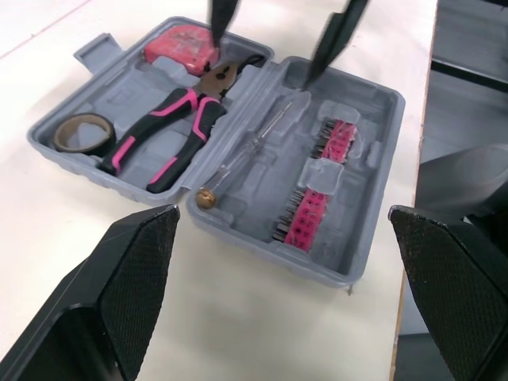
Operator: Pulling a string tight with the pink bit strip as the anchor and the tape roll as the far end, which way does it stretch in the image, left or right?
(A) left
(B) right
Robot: (A)
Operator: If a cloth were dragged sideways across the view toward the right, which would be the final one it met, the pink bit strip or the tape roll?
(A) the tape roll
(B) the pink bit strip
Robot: (B)
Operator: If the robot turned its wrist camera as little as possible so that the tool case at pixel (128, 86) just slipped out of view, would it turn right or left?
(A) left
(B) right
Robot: (B)
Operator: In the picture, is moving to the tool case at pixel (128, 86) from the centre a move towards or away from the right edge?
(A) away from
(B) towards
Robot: (A)
